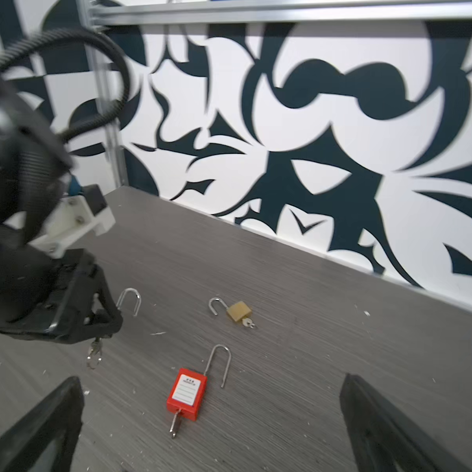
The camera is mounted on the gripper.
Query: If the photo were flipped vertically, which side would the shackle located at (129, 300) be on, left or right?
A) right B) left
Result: B)
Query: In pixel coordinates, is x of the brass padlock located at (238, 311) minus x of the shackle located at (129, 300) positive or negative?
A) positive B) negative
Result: A)
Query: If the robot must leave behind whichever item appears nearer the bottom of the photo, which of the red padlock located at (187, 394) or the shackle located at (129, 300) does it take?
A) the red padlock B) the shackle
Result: B)
